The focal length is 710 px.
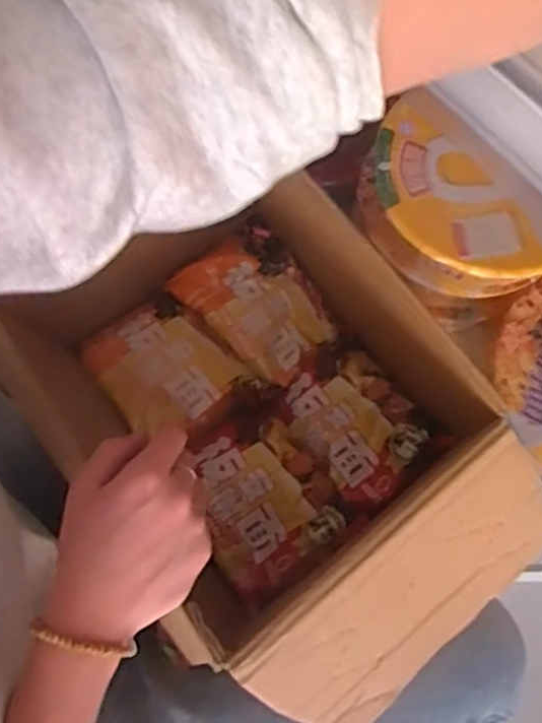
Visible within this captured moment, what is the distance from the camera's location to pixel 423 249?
18.32 inches

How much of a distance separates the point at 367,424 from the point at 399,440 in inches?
1.42

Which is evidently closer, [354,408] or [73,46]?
[73,46]

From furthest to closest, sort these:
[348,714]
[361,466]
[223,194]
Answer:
[361,466] > [348,714] > [223,194]

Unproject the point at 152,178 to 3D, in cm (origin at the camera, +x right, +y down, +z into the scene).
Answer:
(-3.4, -5.3, 20.0)

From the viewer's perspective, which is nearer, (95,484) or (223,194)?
(223,194)

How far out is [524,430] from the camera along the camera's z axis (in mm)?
488

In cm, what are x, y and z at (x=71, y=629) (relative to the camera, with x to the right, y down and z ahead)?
(-10.9, 14.6, 39.9)

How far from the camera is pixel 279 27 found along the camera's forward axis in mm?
194

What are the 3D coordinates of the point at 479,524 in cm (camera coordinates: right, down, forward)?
(13.2, 10.2, 45.4)

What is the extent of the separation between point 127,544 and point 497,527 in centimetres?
23.2

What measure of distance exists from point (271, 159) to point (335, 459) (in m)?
0.42

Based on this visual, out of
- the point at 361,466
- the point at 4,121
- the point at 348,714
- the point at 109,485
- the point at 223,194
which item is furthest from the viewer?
the point at 361,466

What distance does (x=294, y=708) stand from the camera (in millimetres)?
448

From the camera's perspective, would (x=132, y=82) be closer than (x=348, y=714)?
Yes

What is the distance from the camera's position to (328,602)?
42.9cm

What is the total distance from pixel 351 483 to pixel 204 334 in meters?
0.19

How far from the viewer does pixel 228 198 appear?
9.62 inches

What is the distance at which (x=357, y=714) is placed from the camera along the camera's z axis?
0.47 meters

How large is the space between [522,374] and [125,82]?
392 mm

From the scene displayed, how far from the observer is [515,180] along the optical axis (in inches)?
18.43

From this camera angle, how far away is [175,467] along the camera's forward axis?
43.6cm

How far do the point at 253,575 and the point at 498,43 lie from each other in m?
0.45
